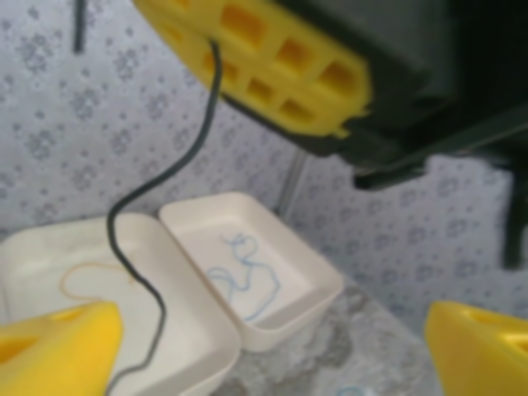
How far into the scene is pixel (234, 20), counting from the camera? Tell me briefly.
It's roughly 3 inches from the lens.
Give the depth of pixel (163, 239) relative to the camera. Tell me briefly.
That's 25 inches.
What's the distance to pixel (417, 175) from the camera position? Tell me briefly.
Looks like 4 inches.
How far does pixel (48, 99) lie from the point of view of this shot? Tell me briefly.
Somewhere near 18 inches.
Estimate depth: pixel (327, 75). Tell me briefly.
That's 3 inches.
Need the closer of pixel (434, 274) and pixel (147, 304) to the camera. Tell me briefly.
Looks like pixel (147, 304).
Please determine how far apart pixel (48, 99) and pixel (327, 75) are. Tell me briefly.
It comes to 20 inches.
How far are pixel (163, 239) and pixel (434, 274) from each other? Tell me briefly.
I get 23 inches.
